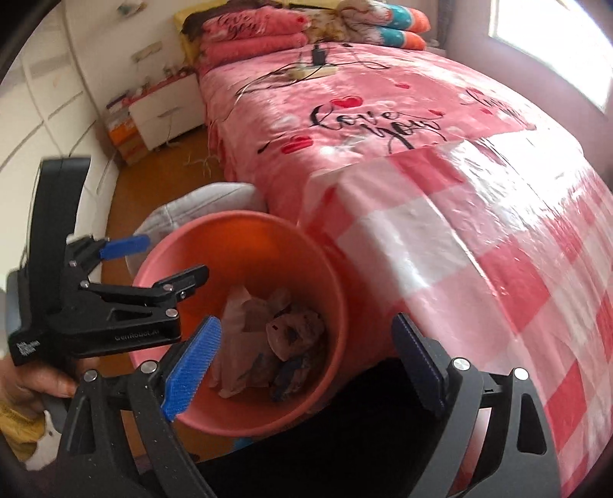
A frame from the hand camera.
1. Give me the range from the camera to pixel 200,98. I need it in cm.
approx. 119.7 cm
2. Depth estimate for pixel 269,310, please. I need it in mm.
approx. 342 mm
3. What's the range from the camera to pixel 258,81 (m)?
approx. 0.620 m
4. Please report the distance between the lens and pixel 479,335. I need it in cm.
approx. 9.4 cm
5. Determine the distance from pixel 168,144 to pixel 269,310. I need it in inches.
approx. 64.7 in
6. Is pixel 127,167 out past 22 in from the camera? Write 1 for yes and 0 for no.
1
